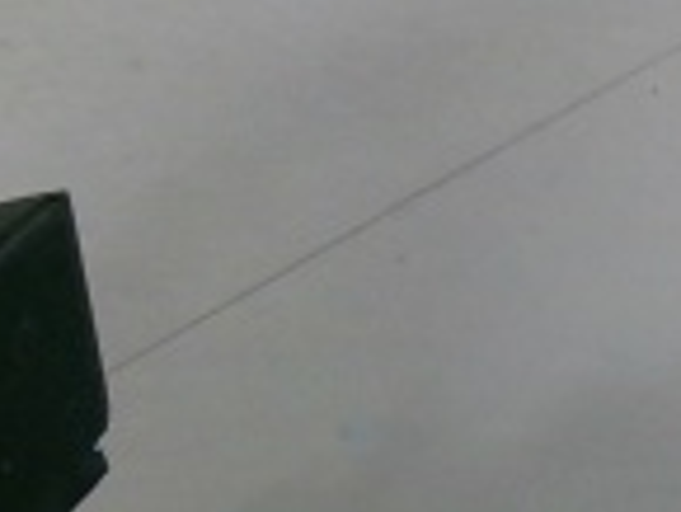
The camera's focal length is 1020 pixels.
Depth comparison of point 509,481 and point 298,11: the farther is point 298,11.
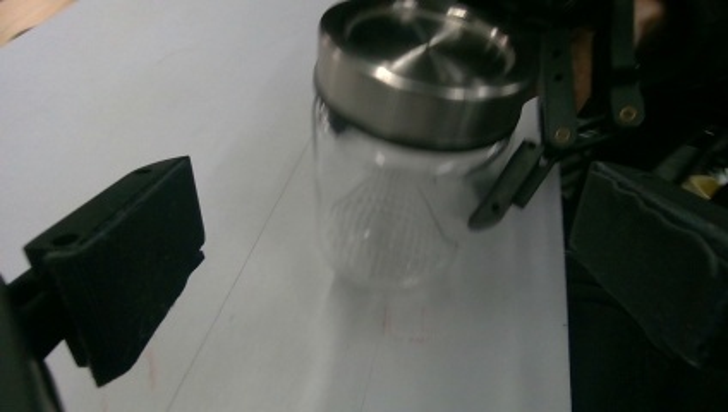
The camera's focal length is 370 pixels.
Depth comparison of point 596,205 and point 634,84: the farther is point 634,84.
